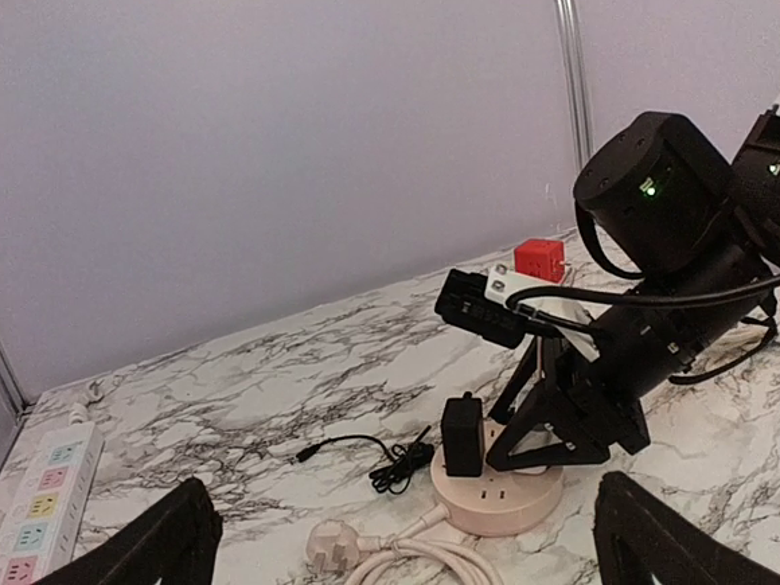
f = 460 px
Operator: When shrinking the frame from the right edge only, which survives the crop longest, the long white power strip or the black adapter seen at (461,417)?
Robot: the long white power strip
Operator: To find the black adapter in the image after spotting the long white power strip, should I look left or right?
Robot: right
